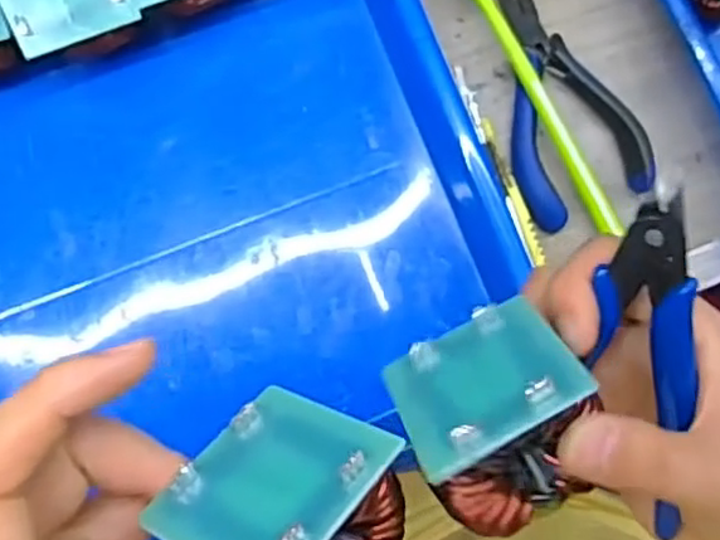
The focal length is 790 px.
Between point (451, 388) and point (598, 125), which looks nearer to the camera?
point (451, 388)

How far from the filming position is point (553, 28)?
1.199 ft

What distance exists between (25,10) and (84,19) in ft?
0.071

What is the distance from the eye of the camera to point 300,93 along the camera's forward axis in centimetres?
36.9

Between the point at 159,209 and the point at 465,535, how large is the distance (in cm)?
22.0

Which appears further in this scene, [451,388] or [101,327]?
[101,327]

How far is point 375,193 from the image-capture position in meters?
0.364

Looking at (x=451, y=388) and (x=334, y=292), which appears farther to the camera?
(x=334, y=292)

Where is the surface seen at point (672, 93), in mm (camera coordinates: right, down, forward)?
(153, -87, 363)

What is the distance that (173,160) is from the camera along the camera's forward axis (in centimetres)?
36.8

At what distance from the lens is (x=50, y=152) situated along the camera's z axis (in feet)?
1.212

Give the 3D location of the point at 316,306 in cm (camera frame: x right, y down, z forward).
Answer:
(-1.8, 1.6, 35.9)

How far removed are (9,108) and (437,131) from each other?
18.7 cm

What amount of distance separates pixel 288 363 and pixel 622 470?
0.641 feet

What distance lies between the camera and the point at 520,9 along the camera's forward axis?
0.363m

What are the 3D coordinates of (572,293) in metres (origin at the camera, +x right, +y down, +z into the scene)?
(0.059, 0.007, 0.211)

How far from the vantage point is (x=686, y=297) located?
0.201 m

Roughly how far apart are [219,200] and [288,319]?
6.2cm

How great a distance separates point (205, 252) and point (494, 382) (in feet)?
0.658

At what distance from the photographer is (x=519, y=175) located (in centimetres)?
35.5

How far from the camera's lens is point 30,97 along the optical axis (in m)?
0.372
